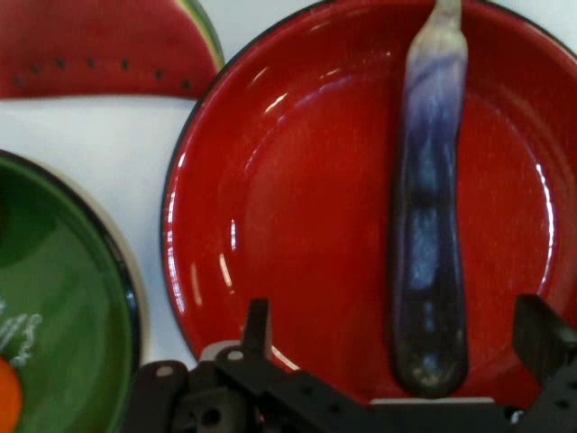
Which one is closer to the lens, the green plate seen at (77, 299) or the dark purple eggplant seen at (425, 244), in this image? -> The dark purple eggplant sits closer.
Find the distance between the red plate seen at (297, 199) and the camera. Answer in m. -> Around 0.316 meters.
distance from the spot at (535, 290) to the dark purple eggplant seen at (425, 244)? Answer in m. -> About 0.073 meters.
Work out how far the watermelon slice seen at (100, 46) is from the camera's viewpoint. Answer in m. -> Around 0.316 meters.
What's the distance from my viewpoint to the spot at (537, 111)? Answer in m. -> Around 0.296 meters.
